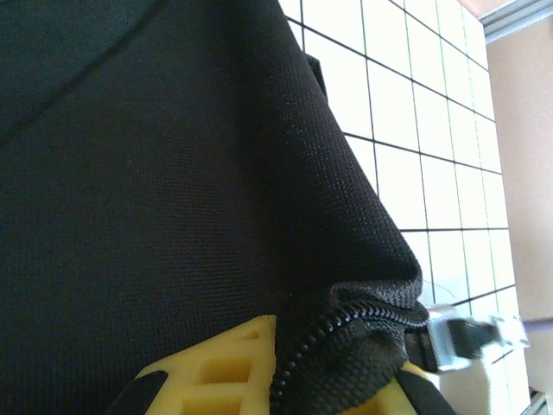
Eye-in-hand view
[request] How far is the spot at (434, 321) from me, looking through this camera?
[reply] about 8.7 in
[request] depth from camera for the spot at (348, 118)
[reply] about 14.1 in
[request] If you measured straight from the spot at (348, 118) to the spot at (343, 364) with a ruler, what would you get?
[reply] about 12.8 in
